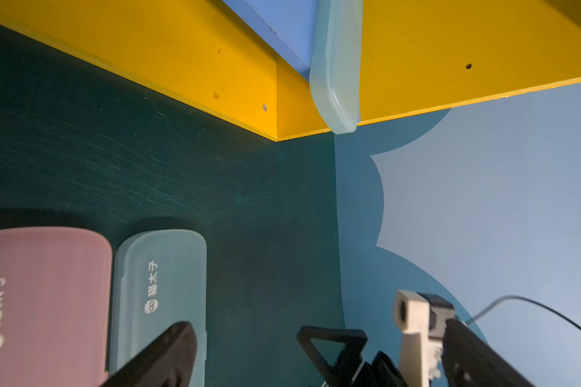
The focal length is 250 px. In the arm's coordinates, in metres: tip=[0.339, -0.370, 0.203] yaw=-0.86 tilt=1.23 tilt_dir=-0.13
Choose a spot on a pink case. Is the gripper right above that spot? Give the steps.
Pink case: at (37, 273)
Going straight down, the gripper lands at: (84, 288)
Error right in the image ≈ -0.024 m
Error up in the image ≈ 0.012 m
Image right, in the arm's axes = (cos(yaw), sin(yaw)) = (cos(-0.86), sin(-0.86)) = (0.652, -0.758)
Image up, in the arm's axes = (-sin(yaw), cos(yaw)) = (0.758, 0.652)
Move = error right · image right + error up · image up = -0.024 · (0.652, -0.758) + 0.012 · (0.758, 0.652) = (-0.007, 0.026) m
New position = tip + move = (0.339, -0.370) + (-0.007, 0.026) = (0.332, -0.344) m
Length of the move = √((-0.007)² + 0.026²) = 0.027 m
Lined up (within 0.02 m)? 0.027 ≥ 0.02, so no
